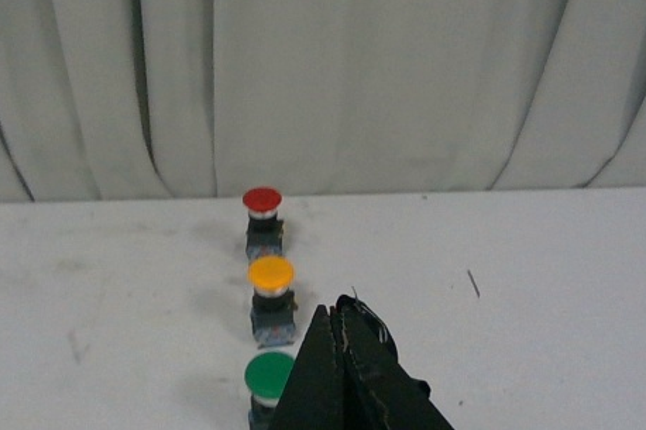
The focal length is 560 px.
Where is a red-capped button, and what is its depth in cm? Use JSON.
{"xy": [260, 200], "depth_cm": 54.7}
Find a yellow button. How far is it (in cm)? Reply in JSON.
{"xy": [270, 274], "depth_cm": 45.0}
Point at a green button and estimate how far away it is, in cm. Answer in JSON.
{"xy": [267, 374], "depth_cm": 36.2}
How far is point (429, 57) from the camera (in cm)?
56.1
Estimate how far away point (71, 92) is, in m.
0.59
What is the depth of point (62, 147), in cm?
63.3
